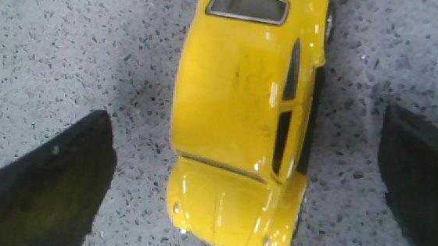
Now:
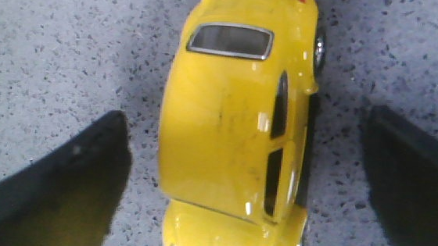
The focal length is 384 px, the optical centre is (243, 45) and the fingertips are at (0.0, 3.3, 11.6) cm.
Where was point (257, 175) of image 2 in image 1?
[269, 131]
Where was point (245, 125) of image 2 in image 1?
[261, 84]
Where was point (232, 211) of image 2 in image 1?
[241, 165]
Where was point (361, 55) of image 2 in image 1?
[368, 33]
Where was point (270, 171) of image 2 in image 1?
[279, 131]
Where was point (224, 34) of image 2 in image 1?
[241, 2]
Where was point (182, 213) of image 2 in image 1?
[189, 171]
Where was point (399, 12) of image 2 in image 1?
out of view
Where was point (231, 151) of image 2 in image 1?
[245, 108]
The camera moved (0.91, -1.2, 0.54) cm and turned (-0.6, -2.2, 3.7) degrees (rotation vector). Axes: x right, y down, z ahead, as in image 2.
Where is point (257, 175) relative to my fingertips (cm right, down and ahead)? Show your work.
In image 1: (269, 131)
Lens distortion: small
Corrected for the turn = (269, 131) rotated by (0.6, 2.2, -3.7) degrees = (289, 125)
Shift in y = 125 - 175 = -50 px
Pixels from centre = 125 - 45 = 80 px
Depth = (focal length * move down - pixels from centre * move ahead) / shift = (384 * (-1.2) - 80 * 0.54) / (-50) = (-460.8 - 43.2) / (-50) = -504 / (-50) = 10.1 cm
Right of the camera = (x - centre x) * depth / focal length = (257 - 243) * 10.1 / 384 = 0.4 cm
Down from the camera = (y - centre y) * depth / focal length = (175 - 45) * 10.1 / 384 = 3.4 cm
Offset = (right, down, depth) - fingertips = (0.4, 3.4, 10.1) - (0.0, 3.3, 11.6) = (0.4, 0.1, -1.5) cm
Between the fingers? yes
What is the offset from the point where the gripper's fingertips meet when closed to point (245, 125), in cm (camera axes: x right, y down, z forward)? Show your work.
In image 1: (261, 84)
Lens distortion: small
Corrected for the turn = (261, 84) rotated by (0.6, 2.2, -3.7) degrees = (278, 78)
Shift in y = 78 - 125 = -47 px
Pixels from centre = 78 - 45 = 33 px
Depth = (focal length * move down - pixels from centre * move ahead) / shift = (384 * (-1.2) - 33 * 0.54) / (-47) = (-460.8 - 17.82) / (-47) = -478.62 / (-47) = 10.2 cm
Right of the camera = (x - centre x) * depth / focal length = (245 - 243) * 10.2 / 384 = 0.1 cm
Down from the camera = (y - centre y) * depth / focal length = (125 - 45) * 10.2 / 384 = 2.1 cm
Offset = (right, down, depth) - fingertips = (0.1, 2.1, 10.2) - (0.0, 3.3, 11.6) = (0.1, -1.2, -1.4) cm
Between the fingers? maybe
